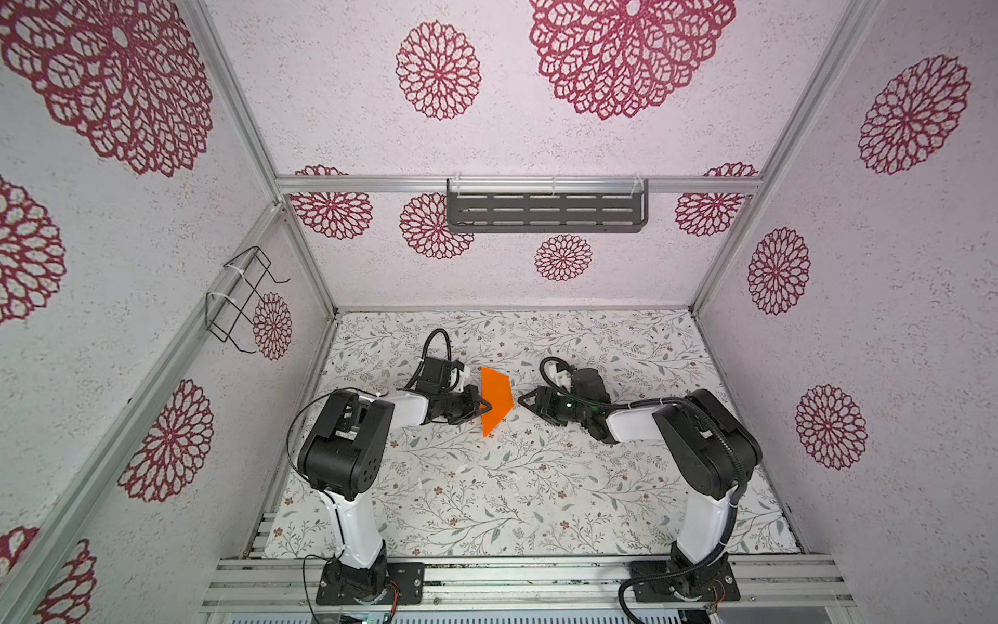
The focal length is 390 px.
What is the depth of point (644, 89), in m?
0.809
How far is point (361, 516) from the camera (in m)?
0.586
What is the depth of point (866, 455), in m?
0.722
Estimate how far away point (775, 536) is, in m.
0.818
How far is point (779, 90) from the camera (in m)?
0.812
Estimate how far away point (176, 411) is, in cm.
67.9
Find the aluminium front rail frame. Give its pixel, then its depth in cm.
(238, 583), 76.5 cm
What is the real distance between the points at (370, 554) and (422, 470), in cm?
27.4
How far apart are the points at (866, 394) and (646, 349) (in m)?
0.495
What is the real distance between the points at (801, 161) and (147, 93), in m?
1.260
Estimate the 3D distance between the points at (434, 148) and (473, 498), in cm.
80.6
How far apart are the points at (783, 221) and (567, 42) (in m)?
0.641
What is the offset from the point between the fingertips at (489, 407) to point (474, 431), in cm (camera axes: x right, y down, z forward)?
-3.8, 6.2, 0.1
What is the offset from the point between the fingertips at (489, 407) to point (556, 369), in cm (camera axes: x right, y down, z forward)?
16.2, -9.7, -3.6
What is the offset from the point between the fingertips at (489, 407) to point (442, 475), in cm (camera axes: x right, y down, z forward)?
-10.8, 14.5, -7.6
